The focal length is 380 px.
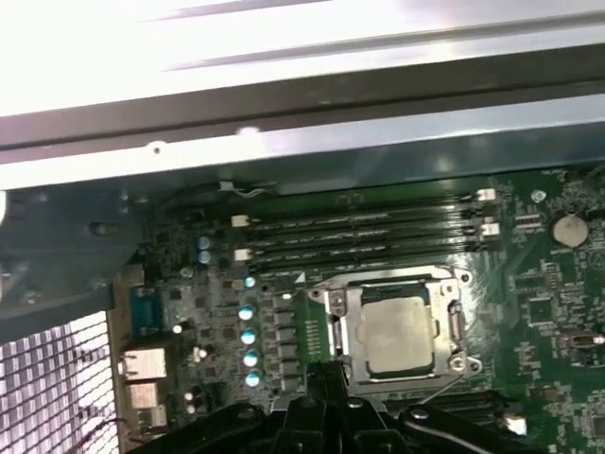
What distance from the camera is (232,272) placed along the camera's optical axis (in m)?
0.241

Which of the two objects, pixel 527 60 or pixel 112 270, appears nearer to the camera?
pixel 527 60

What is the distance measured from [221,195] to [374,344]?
129 millimetres

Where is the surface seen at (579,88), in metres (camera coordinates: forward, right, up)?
(0.088, 0.066, 0.034)

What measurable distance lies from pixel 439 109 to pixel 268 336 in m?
0.185

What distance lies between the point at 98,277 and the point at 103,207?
35 millimetres

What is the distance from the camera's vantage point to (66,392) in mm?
262

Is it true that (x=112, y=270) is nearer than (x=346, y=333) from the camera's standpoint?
Yes

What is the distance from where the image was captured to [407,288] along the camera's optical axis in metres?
0.232

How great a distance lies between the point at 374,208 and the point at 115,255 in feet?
0.490

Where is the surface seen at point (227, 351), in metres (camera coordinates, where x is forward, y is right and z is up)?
(0.240, -0.047, -0.077)

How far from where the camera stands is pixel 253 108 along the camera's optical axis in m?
0.091

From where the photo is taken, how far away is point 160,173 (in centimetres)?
9.7

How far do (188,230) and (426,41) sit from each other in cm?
21.1

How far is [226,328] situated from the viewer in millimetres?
240

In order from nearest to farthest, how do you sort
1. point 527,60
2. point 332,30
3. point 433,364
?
point 527,60
point 433,364
point 332,30

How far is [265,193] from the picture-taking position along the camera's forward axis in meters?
0.237

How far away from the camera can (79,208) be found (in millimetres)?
141

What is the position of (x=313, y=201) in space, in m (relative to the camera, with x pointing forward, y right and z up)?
(0.239, 0.008, 0.018)

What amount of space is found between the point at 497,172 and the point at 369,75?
181mm

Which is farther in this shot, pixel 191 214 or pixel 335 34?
pixel 335 34

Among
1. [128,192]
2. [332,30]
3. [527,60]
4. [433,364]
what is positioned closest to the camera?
[527,60]

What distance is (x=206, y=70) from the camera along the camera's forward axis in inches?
10.54
